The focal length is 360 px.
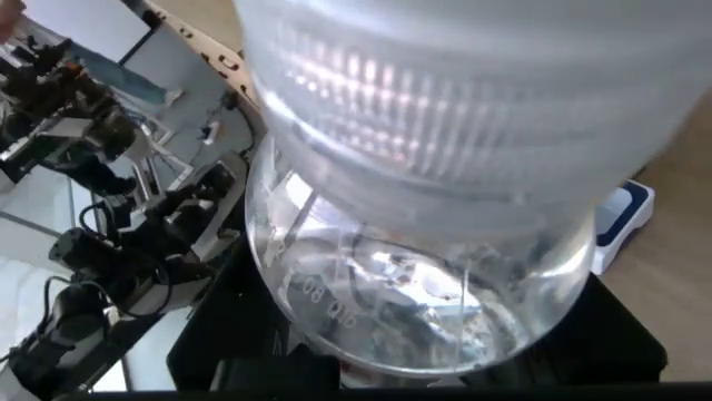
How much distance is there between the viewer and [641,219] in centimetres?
44.1

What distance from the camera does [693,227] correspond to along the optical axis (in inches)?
17.83

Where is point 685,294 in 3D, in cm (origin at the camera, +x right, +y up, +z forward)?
(39.1, -11.2, 42.5)

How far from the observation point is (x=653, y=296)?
438 mm

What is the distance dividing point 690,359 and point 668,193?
0.689 feet

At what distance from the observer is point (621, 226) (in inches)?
16.73

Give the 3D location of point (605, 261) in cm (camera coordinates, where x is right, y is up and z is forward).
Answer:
(30.3, -7.4, 43.3)

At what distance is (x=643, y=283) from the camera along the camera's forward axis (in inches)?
17.68

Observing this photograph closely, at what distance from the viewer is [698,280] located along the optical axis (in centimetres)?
42.7

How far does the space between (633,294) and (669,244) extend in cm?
8.0

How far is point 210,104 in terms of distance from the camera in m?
2.653

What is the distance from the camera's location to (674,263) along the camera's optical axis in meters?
0.444

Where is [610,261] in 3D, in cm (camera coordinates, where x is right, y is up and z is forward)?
(31.3, -7.5, 44.0)

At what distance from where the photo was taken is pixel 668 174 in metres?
0.496

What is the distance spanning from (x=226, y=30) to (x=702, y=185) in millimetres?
933
